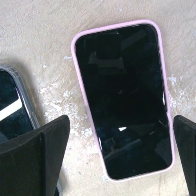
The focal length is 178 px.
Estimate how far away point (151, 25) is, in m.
0.151
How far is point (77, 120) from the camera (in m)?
0.173
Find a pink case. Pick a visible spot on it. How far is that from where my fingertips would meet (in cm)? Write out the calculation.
Where the fingertips would meet: at (121, 119), depth ≈ 15.0 cm
Pink case: at (125, 98), depth ≈ 16.3 cm
Forward = object depth - fingertip depth = 16.3 - 15.0 = 1.3 cm
Right of the fingertips ≈ 0.3 cm
Down from the fingertips ≈ -1.8 cm
Straight-line distance = sqrt(forward^2 + right^2 + down^2) = sqrt(1.3^2 + 0.3^2 + (-1.8)^2) = 2.2 cm
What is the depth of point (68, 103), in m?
0.167
